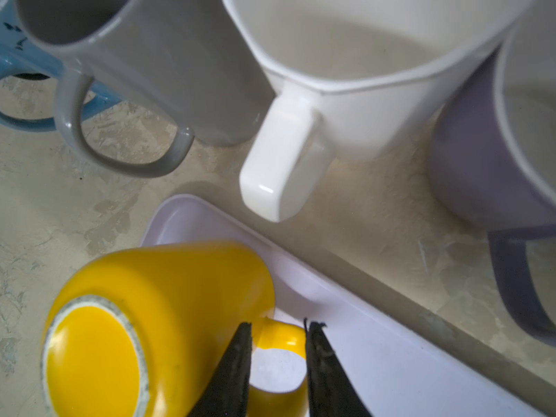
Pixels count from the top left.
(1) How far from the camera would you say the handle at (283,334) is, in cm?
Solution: Around 12.1cm
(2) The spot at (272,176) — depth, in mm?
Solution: Around 71mm
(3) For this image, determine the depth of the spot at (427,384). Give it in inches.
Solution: Around 5.5in
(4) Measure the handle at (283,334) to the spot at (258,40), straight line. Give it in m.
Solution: Around 0.119m
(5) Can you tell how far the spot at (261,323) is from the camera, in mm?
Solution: Around 128mm
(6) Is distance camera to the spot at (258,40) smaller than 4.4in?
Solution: Yes
